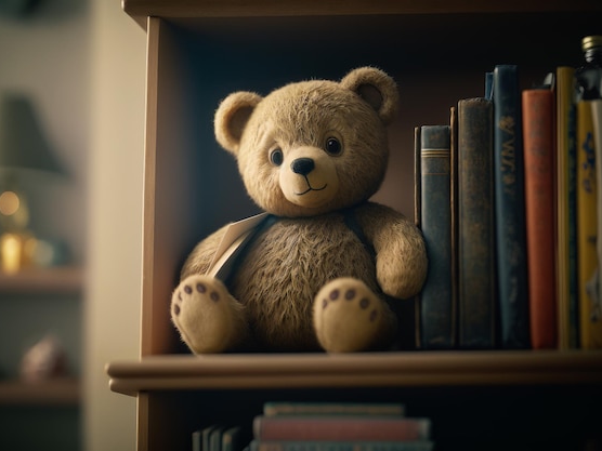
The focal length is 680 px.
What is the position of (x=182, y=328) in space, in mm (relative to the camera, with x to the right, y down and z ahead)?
(-129, 112, 735)

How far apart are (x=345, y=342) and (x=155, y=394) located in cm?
23

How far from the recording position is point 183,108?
35.8 inches

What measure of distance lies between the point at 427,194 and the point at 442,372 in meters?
0.20

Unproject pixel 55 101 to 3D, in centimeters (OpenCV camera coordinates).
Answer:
(-60, -31, 166)

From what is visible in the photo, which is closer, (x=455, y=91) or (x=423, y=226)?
(x=423, y=226)

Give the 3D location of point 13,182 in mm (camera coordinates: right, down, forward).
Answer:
(-701, -106, 1645)

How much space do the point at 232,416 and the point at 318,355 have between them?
0.33 meters

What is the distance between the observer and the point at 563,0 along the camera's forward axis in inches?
31.5

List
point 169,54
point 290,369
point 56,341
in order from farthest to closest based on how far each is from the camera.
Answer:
point 56,341 > point 169,54 > point 290,369

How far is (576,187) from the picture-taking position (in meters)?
0.72

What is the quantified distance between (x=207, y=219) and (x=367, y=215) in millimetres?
297

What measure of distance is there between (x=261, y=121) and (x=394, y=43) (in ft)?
0.75

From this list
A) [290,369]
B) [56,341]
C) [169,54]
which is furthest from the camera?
[56,341]

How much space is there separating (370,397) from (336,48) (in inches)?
19.2

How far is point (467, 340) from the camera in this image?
28.9 inches

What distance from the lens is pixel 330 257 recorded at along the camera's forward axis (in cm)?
80

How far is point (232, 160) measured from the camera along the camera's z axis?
1049 millimetres

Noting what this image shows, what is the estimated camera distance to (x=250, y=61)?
1.00 m

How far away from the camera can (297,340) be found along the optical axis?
2.59 ft

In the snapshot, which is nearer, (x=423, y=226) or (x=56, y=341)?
(x=423, y=226)

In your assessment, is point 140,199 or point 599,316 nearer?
point 599,316

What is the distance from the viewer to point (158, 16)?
2.71ft
